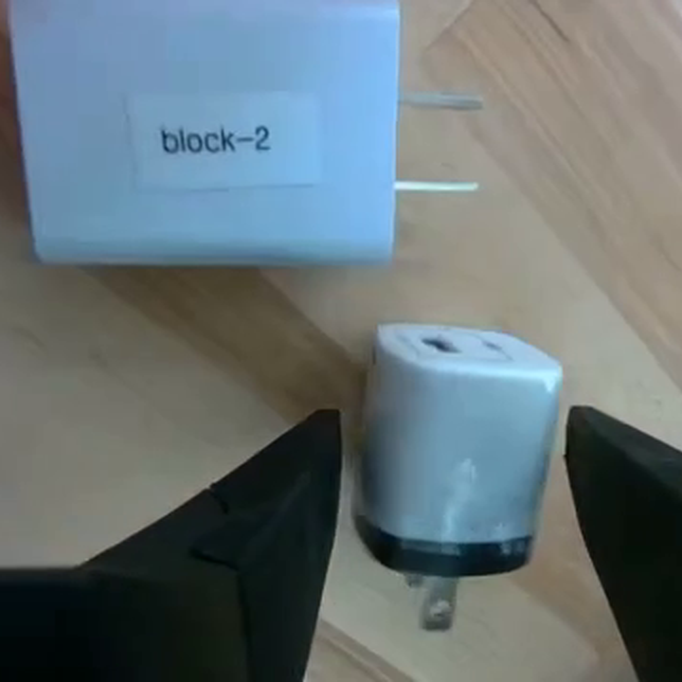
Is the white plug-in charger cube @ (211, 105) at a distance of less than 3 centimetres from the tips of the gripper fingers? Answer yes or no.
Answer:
no
